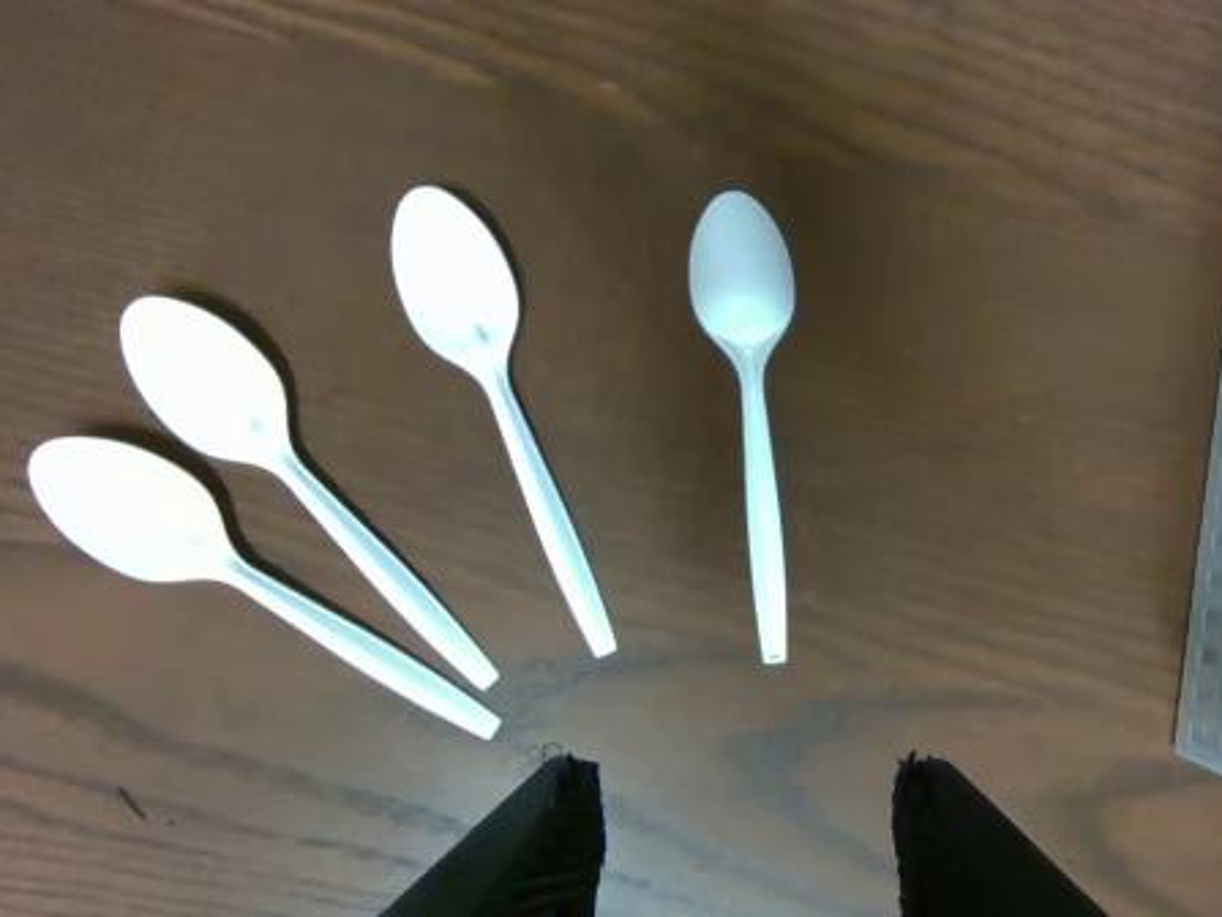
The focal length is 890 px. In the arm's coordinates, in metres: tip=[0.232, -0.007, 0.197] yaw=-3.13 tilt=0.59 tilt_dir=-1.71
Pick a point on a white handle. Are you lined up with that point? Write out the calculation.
White handle: at (388, 667)
Spot straight below the gripper: (674, 671)
Offset right in the image ≈ -0.094 m
Offset up in the image ≈ 0.001 m
Image right, in the arm's axes = (cos(yaw), sin(yaw)) = (cos(-3.13), sin(-3.13)) = (-1.000, -0.012)
Image up, in the arm's axes = (-sin(yaw), cos(yaw)) = (0.012, -1.000)
Move = offset right × image right + offset up × image up = -0.094 × (-1.000, -0.012) + 0.001 × (0.012, -1.000) = (0.094, 0.000) m
Goal = tip + move = (0.232, -0.007) + (0.094, 0.000) = (0.326, -0.007) m
Length of the move = √(0.094² + 0.000²) = 0.094 m
Lined up (within 0.02 m)? 0.094 ≥ 0.02, so no
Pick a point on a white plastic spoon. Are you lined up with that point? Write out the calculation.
White plastic spoon: at (205, 377)
Spot straight below the gripper: (674, 671)
Offset right in the image ≈ -0.158 m
Offset up in the image ≈ 0.096 m
Image right, in the arm's axes = (cos(yaw), sin(yaw)) = (cos(-3.13), sin(-3.13)) = (-1.000, -0.012)
Image up, in the arm's axes = (-sin(yaw), cos(yaw)) = (0.012, -1.000)
Move = offset right × image right + offset up × image up = -0.158 × (-1.000, -0.012) + 0.096 × (0.012, -1.000) = (0.159, -0.094) m
Goal = tip + move = (0.232, -0.007) + (0.159, -0.094) = (0.391, -0.101) m
Length of the move = √(0.159² + (-0.094)²) = 0.185 m
Lined up (within 0.02 m)? 0.185 ≥ 0.02, so no
